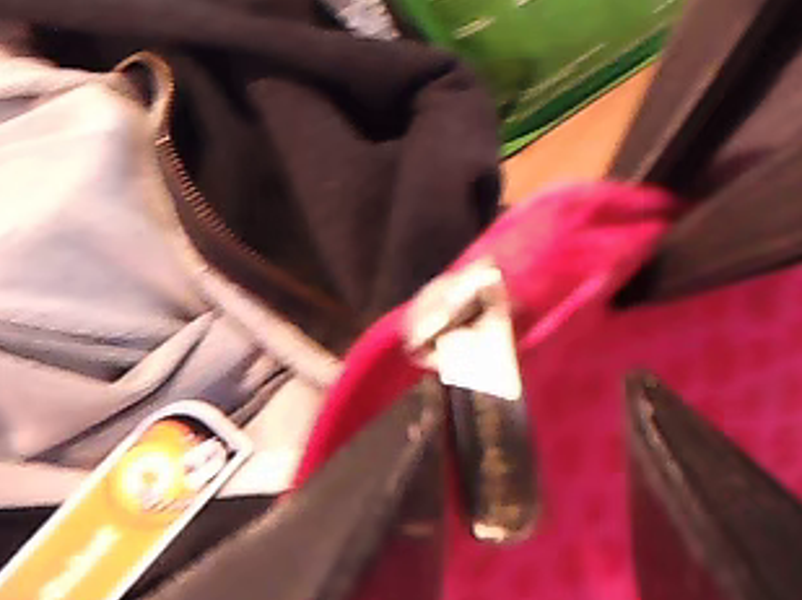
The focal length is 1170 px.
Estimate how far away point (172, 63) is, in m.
0.45
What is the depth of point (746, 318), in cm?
15.7
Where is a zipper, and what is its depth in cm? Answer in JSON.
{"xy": [460, 328], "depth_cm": 12.5}
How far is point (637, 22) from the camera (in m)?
0.51
